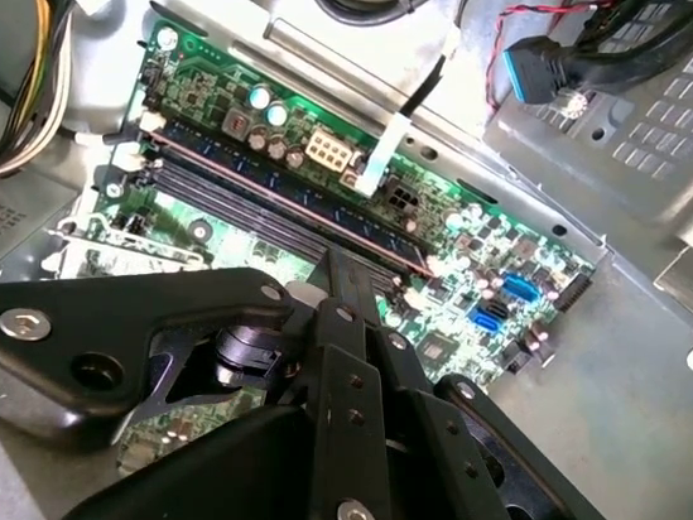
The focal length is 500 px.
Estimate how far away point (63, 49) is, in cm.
20.9
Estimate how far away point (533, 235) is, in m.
0.255
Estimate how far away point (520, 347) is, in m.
0.281
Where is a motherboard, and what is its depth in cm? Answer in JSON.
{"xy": [239, 174], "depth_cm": 20.3}
